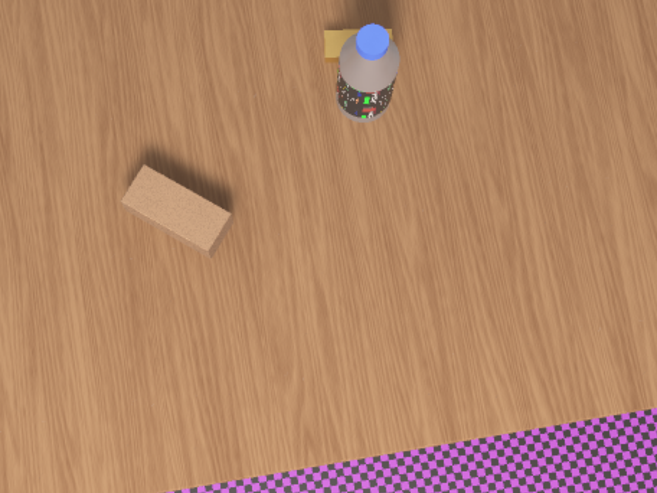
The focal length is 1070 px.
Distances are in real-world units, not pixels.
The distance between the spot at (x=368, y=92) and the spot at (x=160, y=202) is 230 millimetres.
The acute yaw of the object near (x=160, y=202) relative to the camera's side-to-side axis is 30 degrees.
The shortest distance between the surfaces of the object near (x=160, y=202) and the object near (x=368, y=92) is 162 millimetres.
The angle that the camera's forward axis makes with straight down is 13 degrees.
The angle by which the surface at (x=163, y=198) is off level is 0 degrees.
